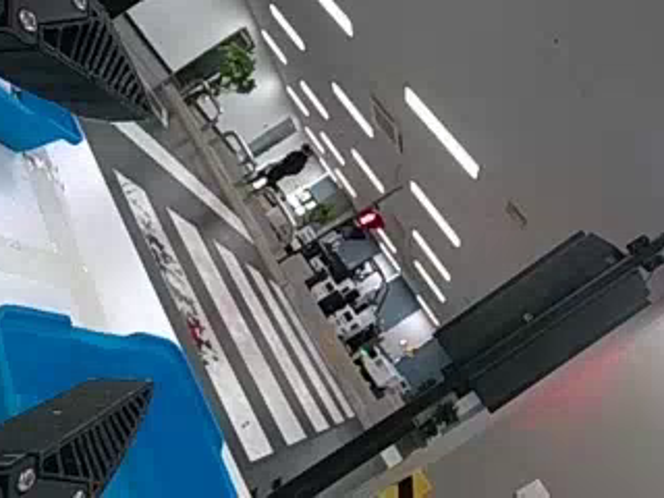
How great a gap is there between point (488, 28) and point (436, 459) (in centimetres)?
273.5

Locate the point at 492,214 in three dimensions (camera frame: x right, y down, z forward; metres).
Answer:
(1.734, -0.371, 4.923)

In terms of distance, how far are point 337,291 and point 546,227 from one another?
224.88 inches

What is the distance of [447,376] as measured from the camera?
156.6cm

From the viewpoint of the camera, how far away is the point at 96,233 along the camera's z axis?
0.63 meters

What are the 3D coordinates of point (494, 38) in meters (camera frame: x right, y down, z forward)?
(1.110, -1.441, 3.090)

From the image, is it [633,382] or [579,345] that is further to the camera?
[633,382]

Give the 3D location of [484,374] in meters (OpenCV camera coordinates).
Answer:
(0.529, 0.438, 1.583)

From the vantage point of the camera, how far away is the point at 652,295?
10.203 ft

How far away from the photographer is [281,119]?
816.9 cm

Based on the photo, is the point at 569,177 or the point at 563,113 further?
the point at 569,177

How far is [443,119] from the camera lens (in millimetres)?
4623

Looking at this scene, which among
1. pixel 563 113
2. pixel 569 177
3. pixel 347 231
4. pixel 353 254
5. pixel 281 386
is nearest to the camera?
pixel 563 113

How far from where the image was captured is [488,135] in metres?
3.99

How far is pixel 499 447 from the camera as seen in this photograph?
2.14 metres

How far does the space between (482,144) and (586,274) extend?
281.6 centimetres

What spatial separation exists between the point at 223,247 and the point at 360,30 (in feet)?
9.57

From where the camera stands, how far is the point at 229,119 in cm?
794.3

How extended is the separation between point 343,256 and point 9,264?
847.1 centimetres

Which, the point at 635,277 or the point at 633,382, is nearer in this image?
the point at 635,277

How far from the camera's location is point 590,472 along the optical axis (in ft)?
6.64

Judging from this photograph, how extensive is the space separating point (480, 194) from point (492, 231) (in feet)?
1.86

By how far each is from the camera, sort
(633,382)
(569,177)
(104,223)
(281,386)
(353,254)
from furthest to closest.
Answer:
(353,254), (281,386), (569,177), (633,382), (104,223)
